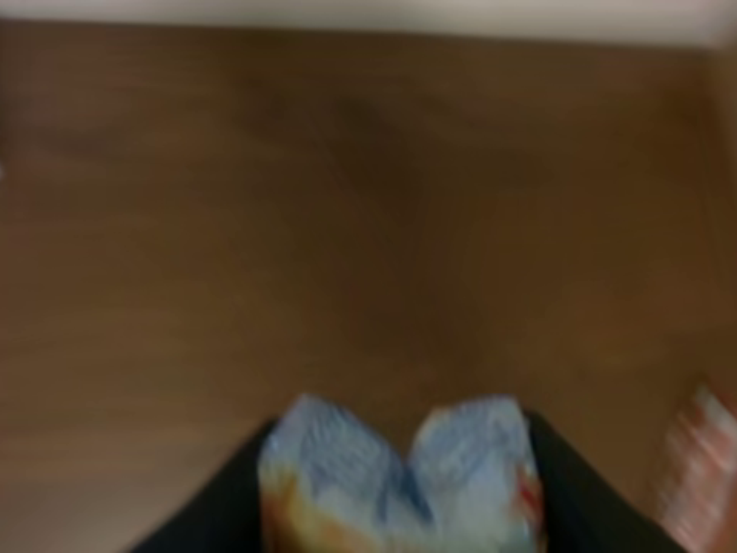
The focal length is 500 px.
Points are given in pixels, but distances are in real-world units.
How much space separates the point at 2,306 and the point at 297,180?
23.1 centimetres

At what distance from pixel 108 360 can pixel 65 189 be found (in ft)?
0.433

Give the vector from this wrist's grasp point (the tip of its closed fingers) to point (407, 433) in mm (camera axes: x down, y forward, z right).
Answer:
(97, 319, 28)

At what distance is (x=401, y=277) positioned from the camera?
43.6 centimetres

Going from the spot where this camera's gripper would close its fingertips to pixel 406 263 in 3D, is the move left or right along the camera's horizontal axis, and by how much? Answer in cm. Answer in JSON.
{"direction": "right", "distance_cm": 2.9}

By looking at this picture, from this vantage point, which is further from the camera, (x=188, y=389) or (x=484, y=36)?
(x=484, y=36)

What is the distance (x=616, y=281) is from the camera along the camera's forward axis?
1.608 feet

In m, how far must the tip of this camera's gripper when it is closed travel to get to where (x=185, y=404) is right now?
0.323

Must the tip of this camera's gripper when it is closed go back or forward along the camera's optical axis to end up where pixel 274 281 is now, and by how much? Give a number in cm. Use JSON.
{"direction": "forward", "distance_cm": 31.4}

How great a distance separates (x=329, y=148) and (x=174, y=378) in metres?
0.227

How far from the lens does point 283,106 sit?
1.428ft

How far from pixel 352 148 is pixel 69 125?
8.70 inches

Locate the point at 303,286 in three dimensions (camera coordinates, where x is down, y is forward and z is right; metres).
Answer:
(0.008, 0.414, -0.053)

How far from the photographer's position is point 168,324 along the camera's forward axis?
38.5 centimetres

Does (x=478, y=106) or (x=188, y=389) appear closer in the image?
(x=188, y=389)

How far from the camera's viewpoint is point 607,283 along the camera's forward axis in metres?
0.487

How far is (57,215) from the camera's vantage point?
1.244ft

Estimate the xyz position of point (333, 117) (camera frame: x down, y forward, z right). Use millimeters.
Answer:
(-142, 445, -30)

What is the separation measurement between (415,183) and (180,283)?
0.712 ft

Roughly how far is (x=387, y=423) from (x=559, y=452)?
1.156 feet

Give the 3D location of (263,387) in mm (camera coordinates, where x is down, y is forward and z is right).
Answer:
(87, 394, -81)

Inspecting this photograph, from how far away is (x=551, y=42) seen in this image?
0.520 meters

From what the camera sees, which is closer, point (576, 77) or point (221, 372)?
point (221, 372)

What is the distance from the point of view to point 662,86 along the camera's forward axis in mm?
549

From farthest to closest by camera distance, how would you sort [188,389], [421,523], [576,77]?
[576,77] → [188,389] → [421,523]

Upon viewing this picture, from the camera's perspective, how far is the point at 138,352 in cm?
37.7

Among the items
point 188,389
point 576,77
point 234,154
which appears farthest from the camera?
point 576,77
